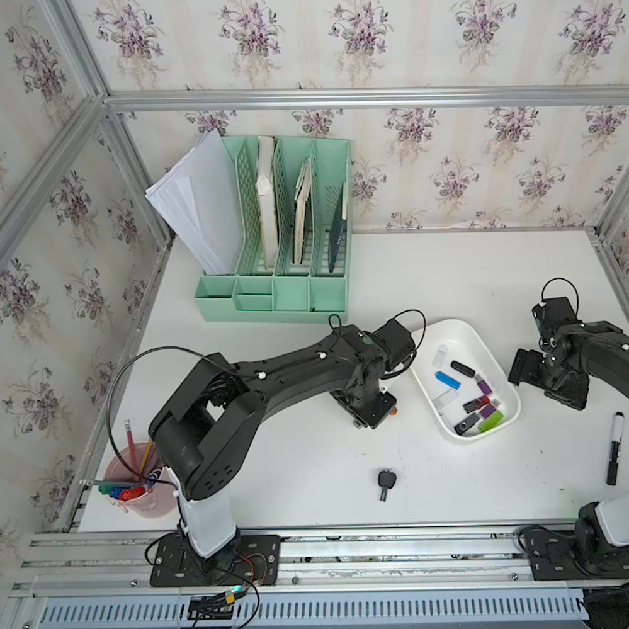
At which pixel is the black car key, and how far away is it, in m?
(386, 479), 0.795 m
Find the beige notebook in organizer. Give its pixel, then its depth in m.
(301, 221), 1.043 m
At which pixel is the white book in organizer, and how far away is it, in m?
(265, 185), 0.941 m
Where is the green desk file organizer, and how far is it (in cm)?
(295, 191), 100.8 cm
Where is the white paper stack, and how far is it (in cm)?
(198, 196), 96.5 cm
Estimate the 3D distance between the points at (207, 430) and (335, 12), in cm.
77.1
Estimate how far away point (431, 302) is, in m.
1.093
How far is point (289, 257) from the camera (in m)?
1.152
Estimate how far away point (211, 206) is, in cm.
97.6
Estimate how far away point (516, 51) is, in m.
0.940
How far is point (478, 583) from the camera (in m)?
0.732
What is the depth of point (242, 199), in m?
1.052
